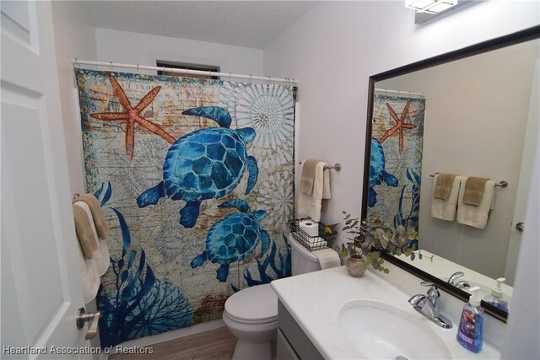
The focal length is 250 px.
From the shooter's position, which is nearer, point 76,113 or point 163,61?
point 76,113

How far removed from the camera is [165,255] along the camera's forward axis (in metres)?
1.87

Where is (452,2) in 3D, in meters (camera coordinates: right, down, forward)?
(0.65, -0.64, 0.90)

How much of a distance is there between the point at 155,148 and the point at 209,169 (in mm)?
394

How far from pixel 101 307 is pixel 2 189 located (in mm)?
1639

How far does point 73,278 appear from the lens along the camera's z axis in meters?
0.81

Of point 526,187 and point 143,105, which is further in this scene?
point 143,105

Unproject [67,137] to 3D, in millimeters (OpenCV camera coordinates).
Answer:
(-1062, -225, 1312)

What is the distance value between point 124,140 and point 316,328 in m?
1.59

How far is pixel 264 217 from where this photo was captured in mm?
2109

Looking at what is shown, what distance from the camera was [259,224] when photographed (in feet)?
6.90

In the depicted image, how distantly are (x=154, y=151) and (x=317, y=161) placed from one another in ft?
3.71

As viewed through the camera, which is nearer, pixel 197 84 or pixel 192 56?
pixel 197 84

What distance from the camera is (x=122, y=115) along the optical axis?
1.65 m

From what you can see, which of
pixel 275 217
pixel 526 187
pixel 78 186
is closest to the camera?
pixel 526 187

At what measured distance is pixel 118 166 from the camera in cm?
168

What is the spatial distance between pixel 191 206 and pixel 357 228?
3.86 feet

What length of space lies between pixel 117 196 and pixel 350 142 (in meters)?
1.56

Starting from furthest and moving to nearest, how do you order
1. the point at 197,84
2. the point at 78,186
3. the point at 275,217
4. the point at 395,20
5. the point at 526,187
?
the point at 275,217
the point at 197,84
the point at 78,186
the point at 395,20
the point at 526,187

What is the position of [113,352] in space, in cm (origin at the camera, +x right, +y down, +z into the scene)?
(-113, 125, 181)

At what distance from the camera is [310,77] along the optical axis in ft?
6.13

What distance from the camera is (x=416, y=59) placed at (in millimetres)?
1090

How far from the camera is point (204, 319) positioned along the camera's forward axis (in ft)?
6.68
